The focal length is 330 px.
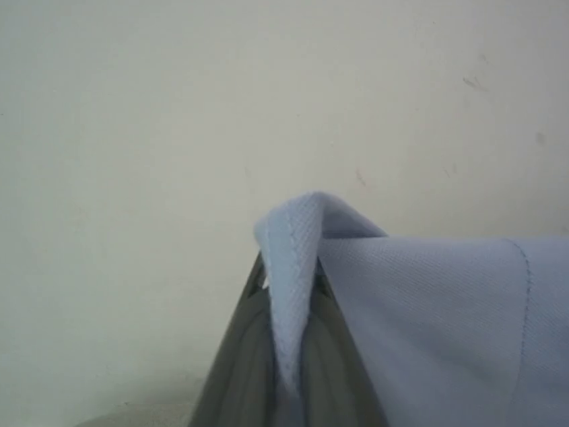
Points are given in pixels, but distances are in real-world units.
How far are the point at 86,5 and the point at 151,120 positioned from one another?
0.117 metres

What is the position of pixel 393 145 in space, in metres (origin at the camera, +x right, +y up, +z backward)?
(0.116, 0.073, -0.347)

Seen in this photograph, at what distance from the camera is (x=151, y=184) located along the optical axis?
376 mm

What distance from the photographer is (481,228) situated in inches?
15.31

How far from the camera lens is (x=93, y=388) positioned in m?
0.544

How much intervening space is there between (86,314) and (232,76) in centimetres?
38.1

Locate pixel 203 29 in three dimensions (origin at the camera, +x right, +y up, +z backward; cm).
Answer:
(-7.6, 17.1, -30.3)

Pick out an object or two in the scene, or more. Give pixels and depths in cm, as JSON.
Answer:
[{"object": "white wall", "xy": [72, 130], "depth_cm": 34.9}]

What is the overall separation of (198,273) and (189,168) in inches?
5.52

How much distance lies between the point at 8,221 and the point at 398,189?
1.514 feet

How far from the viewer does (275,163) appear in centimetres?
36.1

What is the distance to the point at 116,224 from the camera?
15.79 inches

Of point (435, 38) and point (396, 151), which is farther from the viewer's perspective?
point (396, 151)

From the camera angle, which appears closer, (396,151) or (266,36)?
(266,36)

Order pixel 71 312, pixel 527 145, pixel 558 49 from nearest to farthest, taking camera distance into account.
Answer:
pixel 558 49
pixel 527 145
pixel 71 312

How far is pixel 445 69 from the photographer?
1.019 ft

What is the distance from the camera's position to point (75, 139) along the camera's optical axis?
35.3cm

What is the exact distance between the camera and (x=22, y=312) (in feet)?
1.546
